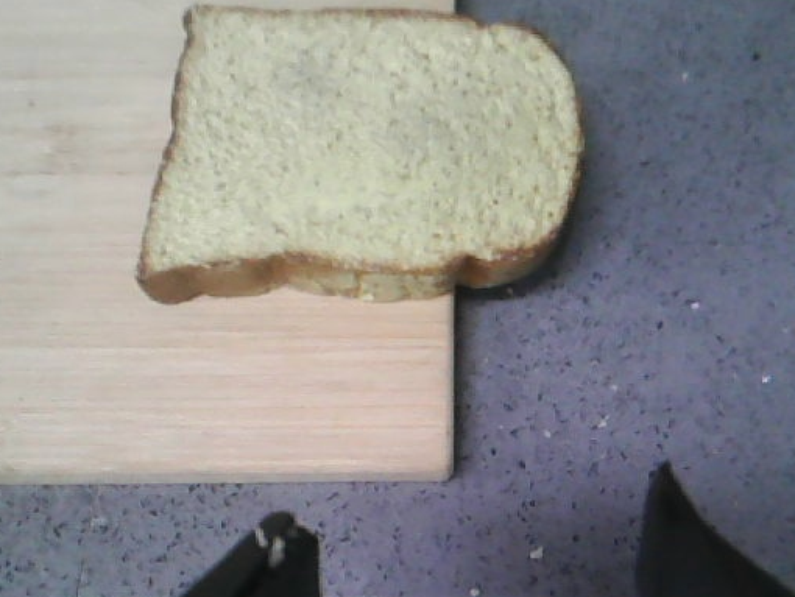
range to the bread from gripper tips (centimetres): 17.7
